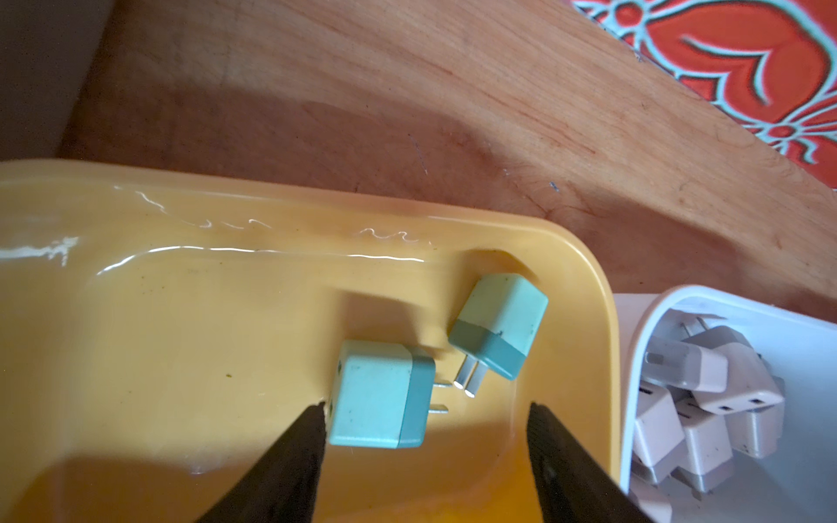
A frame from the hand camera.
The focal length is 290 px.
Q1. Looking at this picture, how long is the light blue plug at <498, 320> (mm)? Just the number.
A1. 64

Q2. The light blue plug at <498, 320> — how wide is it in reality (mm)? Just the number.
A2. 41

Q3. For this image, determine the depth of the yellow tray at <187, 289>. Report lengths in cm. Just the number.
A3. 13.5

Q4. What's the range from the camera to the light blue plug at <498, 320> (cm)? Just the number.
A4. 14.3

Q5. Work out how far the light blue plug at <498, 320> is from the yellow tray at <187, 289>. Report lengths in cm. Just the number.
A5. 14.7

